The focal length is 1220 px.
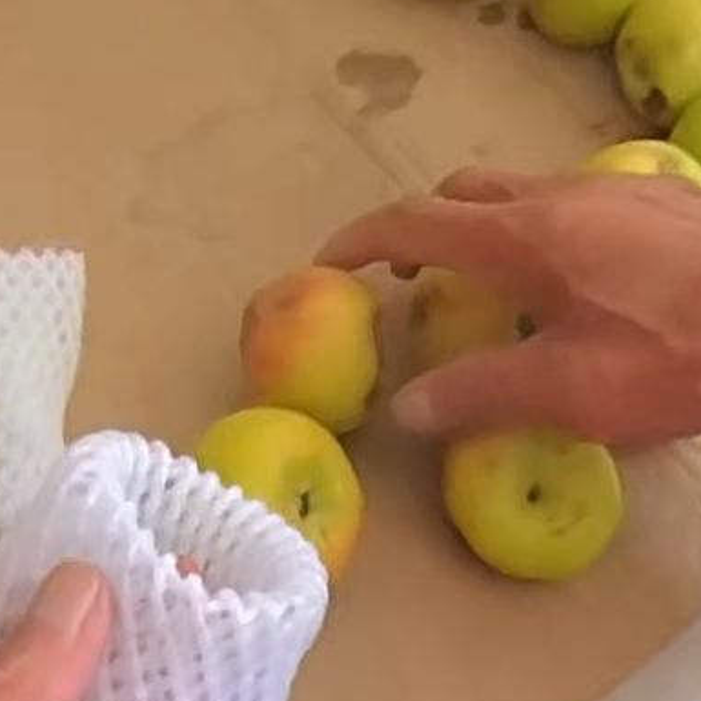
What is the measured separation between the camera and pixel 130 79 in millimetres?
530

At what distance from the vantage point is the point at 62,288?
425 mm

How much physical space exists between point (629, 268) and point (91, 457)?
0.15 meters

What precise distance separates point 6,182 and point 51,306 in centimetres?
9.3

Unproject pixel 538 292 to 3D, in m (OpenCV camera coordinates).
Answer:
(0.055, -0.017, 0.358)

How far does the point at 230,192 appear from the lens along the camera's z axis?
50.1cm

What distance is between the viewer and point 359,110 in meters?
0.53

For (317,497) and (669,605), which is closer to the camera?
(317,497)

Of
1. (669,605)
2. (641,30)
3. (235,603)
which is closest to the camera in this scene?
(235,603)

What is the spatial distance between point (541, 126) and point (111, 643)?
0.33m

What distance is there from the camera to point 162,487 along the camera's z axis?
0.33 m

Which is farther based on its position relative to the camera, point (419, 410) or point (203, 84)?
point (203, 84)

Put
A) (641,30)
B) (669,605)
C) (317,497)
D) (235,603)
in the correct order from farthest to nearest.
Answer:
(641,30)
(669,605)
(317,497)
(235,603)

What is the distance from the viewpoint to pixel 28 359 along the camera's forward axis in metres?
0.40

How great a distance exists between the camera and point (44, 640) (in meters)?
0.27

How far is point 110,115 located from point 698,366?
289mm

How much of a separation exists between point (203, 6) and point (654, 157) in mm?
226

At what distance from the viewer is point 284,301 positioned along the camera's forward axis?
39.8cm

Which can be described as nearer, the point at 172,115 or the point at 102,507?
the point at 102,507

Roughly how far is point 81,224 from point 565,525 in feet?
0.74

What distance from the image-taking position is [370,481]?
16.50 inches

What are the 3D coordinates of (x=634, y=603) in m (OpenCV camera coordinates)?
(0.092, 0.082, 0.407)

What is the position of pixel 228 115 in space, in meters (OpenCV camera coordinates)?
(-0.053, -0.102, 0.524)
